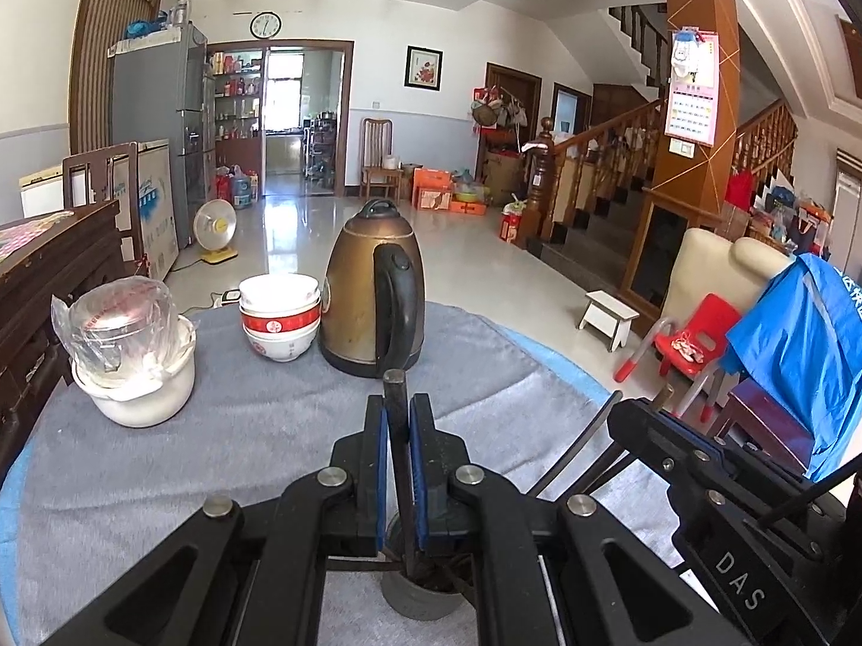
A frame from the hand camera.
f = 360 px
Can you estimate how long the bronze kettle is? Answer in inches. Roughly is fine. 9 in
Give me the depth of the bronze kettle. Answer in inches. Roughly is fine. 18 in
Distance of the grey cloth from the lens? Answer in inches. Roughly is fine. 11 in
